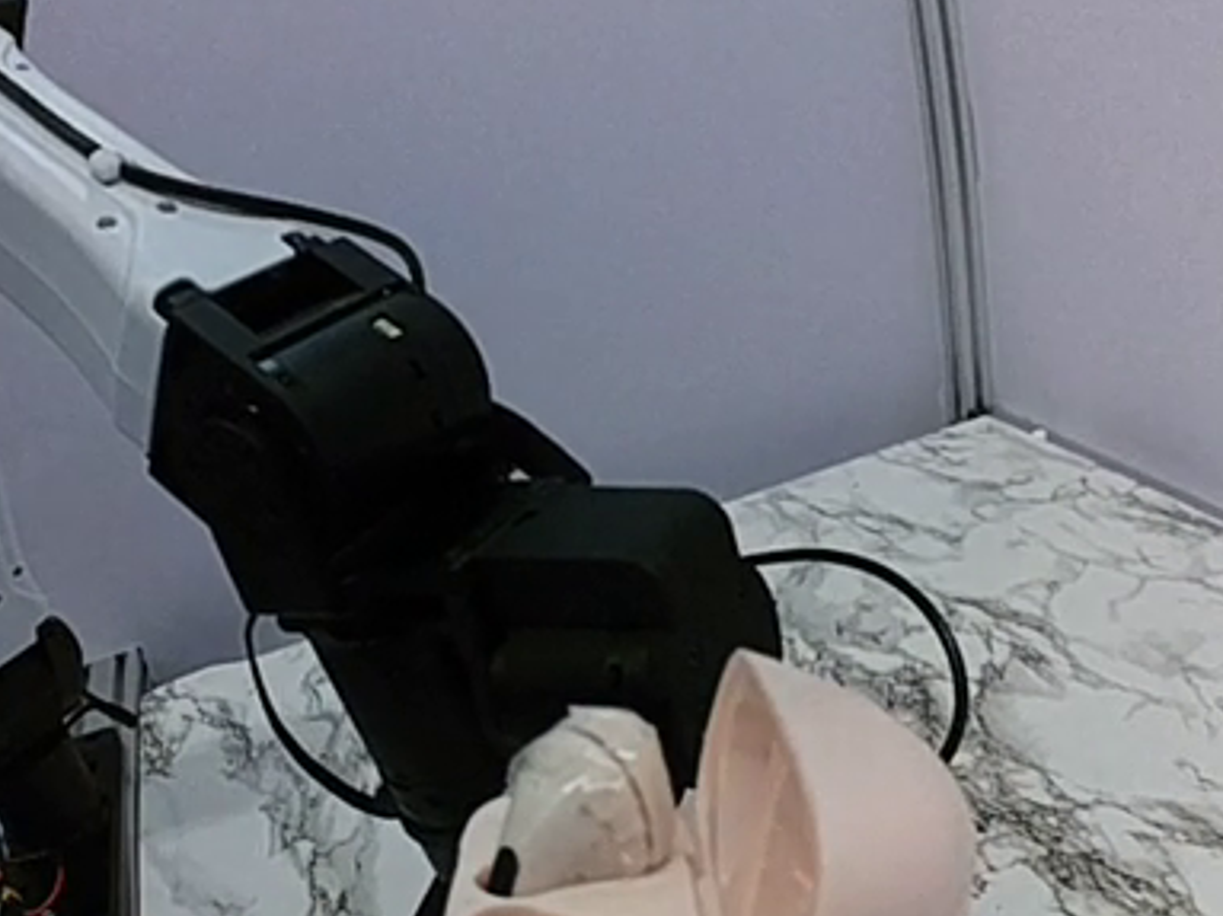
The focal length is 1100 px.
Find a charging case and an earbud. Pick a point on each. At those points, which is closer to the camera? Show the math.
Charging case: at (863, 821), depth ≈ 6.8 cm
Earbud: at (595, 805), depth ≈ 8.9 cm
Compare the depths: 6.8 < 8.9
Closer to the camera: charging case
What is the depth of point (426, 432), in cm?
27.3
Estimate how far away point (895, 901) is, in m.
0.065
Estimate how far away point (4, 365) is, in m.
0.685
